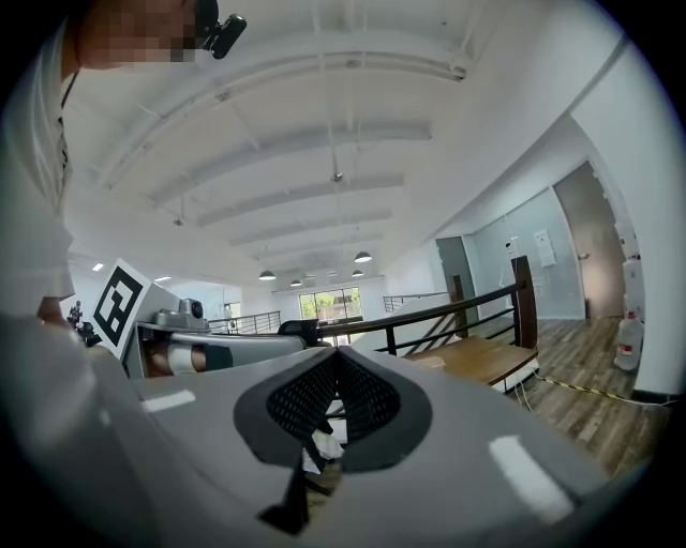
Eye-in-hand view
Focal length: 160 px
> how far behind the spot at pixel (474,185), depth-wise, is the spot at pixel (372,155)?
1.20 m
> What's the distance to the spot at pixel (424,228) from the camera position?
3.25 m
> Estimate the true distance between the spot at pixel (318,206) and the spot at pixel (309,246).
2.10 m
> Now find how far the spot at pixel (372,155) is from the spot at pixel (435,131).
1.28 m
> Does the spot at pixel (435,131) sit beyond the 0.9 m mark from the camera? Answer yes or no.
Yes
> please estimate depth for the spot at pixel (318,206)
4.33 m
